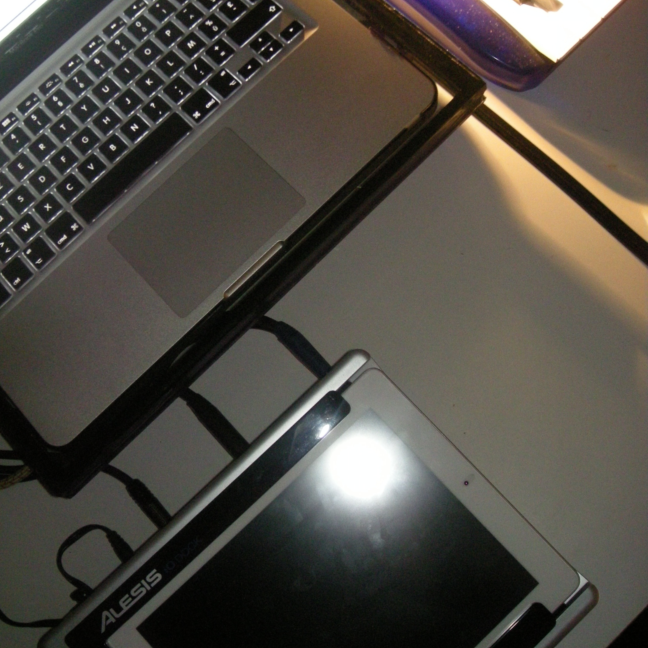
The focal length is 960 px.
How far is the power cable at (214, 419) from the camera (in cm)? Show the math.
Endpoints: (184, 388), (243, 452)
Physical size ≈ 5.7 cm
Size in pixels = √((243 − 184)² + (452 − 388)²) = 87 px
Distance = focal length × physical size ÷ size in pixels = 960 × 5.7 ÷ 87 = 62.9 cm
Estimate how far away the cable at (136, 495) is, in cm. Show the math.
Endpoints: (109, 464), (167, 523)
Physical size ≈ 5.3 cm
Size in pixels = √((167 − 109)² + (523 − 464)²) = 83 px
Distance = focal length × physical size ÷ size in pixels = 960 × 5.3 ÷ 83 = 61.3 cm
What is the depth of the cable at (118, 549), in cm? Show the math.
Endpoints: (70, 596), (127, 543)
Physical size ≈ 5.1 cm
Size in pixels = √((127 − 70)² + (596 − 543)²) = 78 px
Distance = focal length × physical size ÷ size in pixels = 960 × 5.1 ÷ 78 = 62.8 cm
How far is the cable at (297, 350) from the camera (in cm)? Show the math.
Endpoints: (261, 317), (328, 371)
Physical size ≈ 5.7 cm
Size in pixels = √((328 − 261)² + (371 − 317)²) = 86 px
Distance = focal length × physical size ÷ size in pixels = 960 × 5.7 ÷ 86 = 63.6 cm
